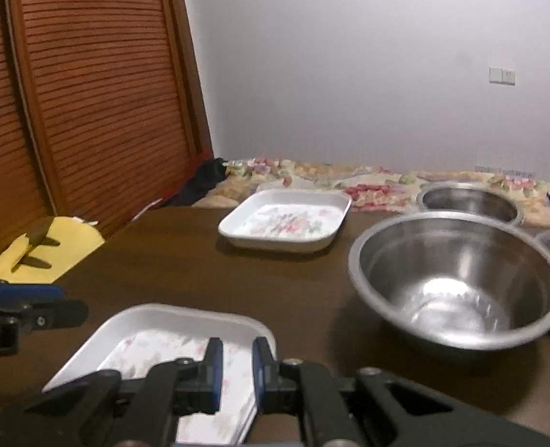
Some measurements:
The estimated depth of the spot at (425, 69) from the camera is 173.9 centimeters.
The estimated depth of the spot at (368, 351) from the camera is 23.2 centimeters.
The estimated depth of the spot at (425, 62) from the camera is 172.0 centimeters.
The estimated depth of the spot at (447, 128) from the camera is 182.9 centimeters.
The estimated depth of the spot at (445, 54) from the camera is 165.5 centimeters.
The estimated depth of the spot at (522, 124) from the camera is 162.8 centimeters.
